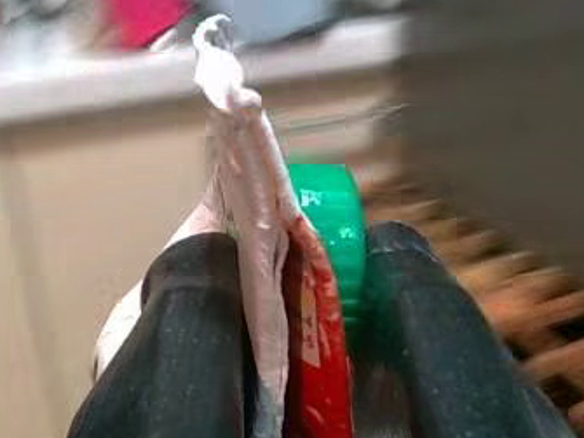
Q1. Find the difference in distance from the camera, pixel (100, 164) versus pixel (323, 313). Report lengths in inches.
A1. About 22.8 inches.

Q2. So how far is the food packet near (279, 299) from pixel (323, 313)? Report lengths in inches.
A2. About 0.2 inches.

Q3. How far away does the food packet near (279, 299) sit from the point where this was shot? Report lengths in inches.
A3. About 2.9 inches.

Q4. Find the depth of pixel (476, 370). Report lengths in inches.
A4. About 2.6 inches.

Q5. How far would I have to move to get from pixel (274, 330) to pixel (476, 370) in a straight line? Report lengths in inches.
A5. About 0.8 inches.

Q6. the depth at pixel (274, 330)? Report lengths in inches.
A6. About 2.9 inches.

